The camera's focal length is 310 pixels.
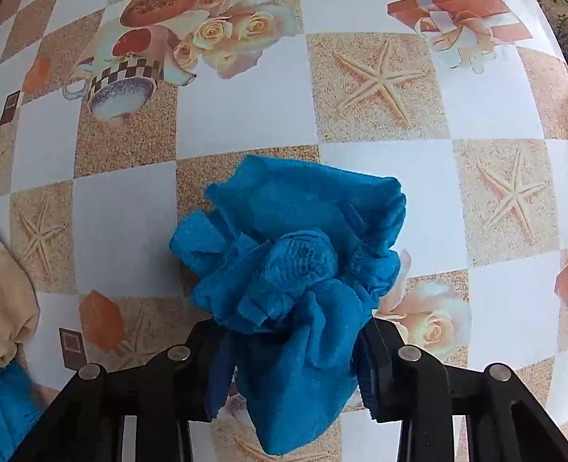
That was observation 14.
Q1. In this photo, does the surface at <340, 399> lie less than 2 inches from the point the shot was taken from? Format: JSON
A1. {"estimate": false}

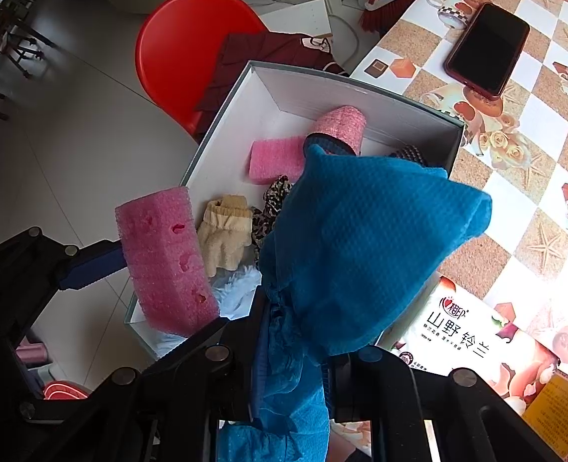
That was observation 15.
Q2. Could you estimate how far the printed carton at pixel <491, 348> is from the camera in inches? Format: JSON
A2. {"estimate_in": 7.5}

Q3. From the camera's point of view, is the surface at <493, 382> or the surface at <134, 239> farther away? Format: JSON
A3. {"estimate": "surface at <493, 382>"}

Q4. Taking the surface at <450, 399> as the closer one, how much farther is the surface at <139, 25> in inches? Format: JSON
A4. {"estimate_in": 48.8}

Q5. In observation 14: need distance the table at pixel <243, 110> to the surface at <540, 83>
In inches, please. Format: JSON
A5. {"estimate_in": 7.0}

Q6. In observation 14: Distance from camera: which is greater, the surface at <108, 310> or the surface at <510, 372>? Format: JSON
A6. {"estimate": "surface at <108, 310>"}

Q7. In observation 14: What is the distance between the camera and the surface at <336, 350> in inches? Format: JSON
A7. {"estimate_in": 3.5}

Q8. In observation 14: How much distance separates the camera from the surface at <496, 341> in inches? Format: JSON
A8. {"estimate_in": 4.7}

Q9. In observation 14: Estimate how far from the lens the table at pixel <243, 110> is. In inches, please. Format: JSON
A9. {"estimate_in": 5.2}

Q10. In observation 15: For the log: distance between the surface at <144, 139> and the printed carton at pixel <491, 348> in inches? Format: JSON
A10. {"estimate_in": 51.5}

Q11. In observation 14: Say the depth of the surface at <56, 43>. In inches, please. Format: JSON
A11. {"estimate_in": 5.6}

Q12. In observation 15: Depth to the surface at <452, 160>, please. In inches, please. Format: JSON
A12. {"estimate_in": 7.6}

